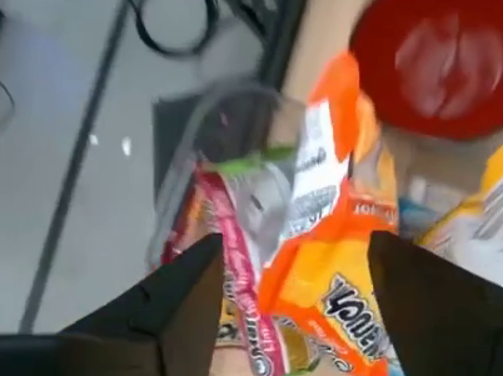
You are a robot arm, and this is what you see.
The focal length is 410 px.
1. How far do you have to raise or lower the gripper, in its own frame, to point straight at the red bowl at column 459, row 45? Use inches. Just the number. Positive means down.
-1.8
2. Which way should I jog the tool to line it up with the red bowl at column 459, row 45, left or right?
right
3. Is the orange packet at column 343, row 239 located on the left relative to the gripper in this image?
No.
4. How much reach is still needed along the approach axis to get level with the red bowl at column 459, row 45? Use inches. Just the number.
6.6
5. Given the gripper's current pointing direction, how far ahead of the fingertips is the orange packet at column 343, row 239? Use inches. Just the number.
1.4
